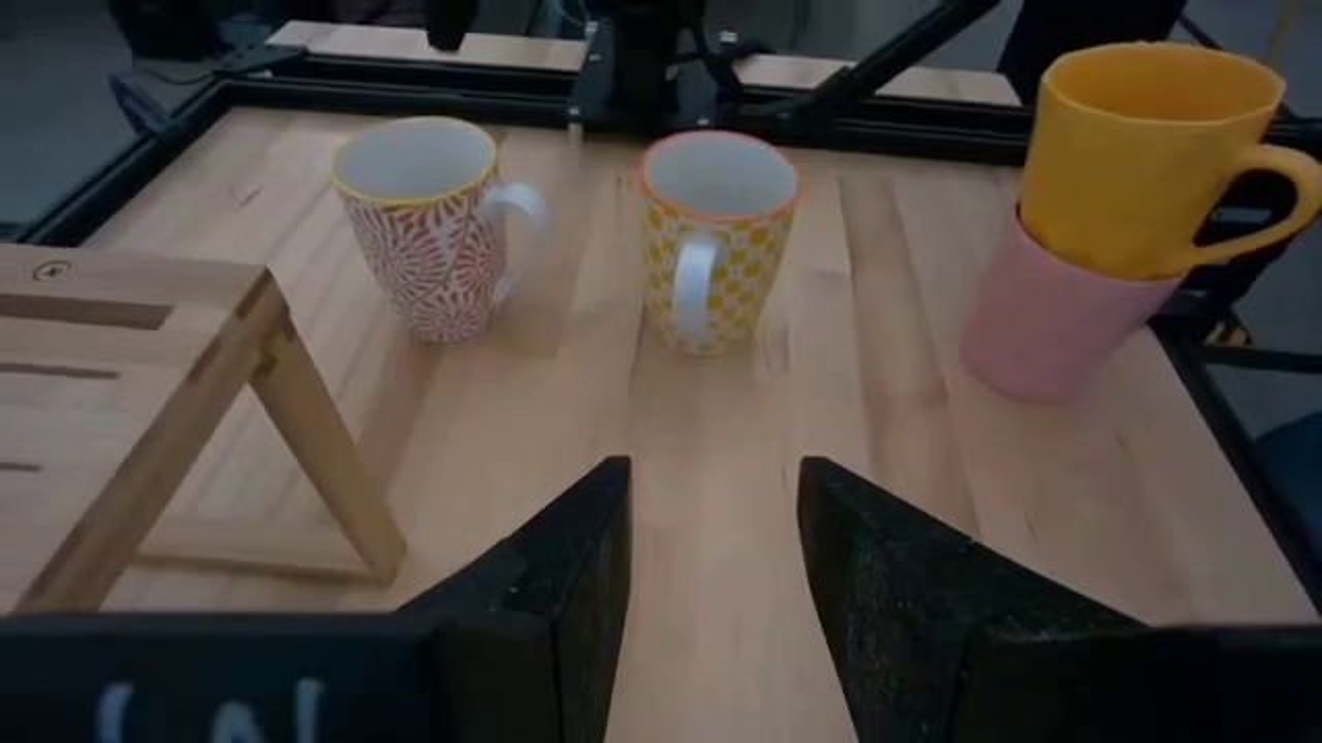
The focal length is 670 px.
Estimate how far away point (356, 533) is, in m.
0.271
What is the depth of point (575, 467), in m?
0.350
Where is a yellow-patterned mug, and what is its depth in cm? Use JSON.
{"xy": [713, 238], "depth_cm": 32.8}
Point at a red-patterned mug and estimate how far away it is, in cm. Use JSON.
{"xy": [430, 215], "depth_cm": 32.9}
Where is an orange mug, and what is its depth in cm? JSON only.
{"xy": [1147, 153], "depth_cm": 27.6}
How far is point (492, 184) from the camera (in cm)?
34.9
